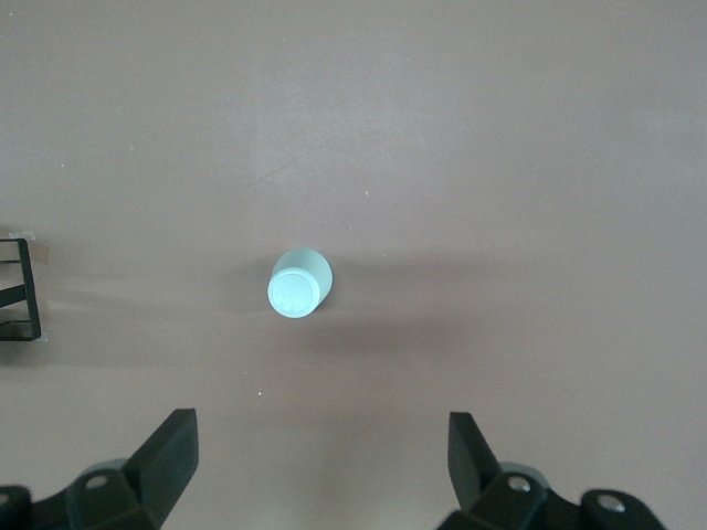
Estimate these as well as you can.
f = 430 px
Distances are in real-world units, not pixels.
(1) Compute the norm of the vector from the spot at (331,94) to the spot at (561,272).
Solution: Around 35.8 centimetres
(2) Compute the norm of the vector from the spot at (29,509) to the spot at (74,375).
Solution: Around 55.2 centimetres
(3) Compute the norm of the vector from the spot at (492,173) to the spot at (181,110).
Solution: Around 37.8 centimetres
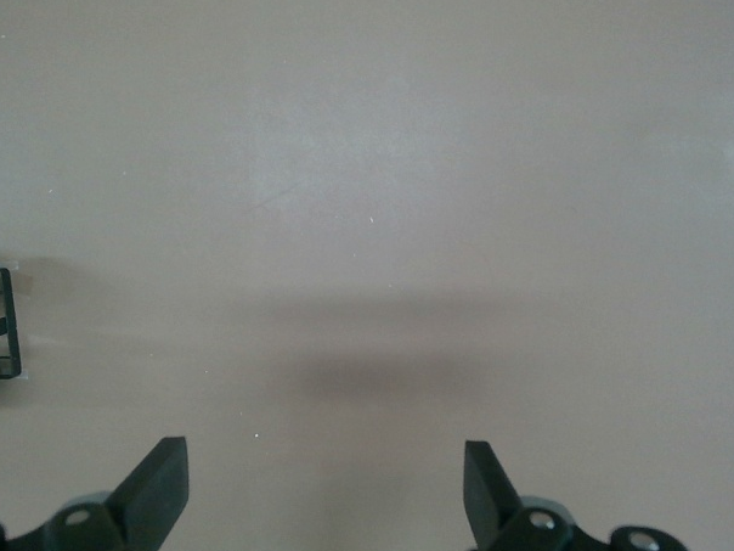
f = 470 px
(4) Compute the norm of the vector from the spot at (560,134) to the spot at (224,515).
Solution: Around 61.5 centimetres
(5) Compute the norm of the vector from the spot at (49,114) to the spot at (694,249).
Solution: Around 76.1 centimetres
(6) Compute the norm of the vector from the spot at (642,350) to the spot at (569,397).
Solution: Around 10.4 centimetres
